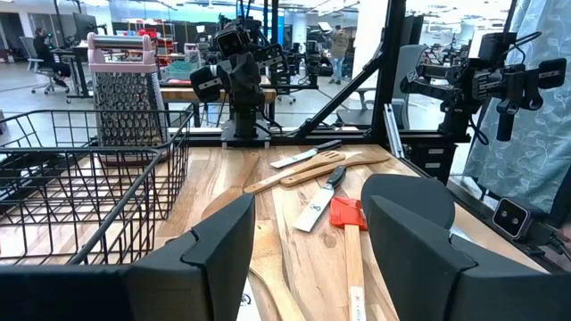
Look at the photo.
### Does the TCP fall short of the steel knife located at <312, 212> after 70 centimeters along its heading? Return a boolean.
False

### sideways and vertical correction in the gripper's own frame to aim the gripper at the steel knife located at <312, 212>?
Right 2.8 centimeters, down 17.2 centimeters

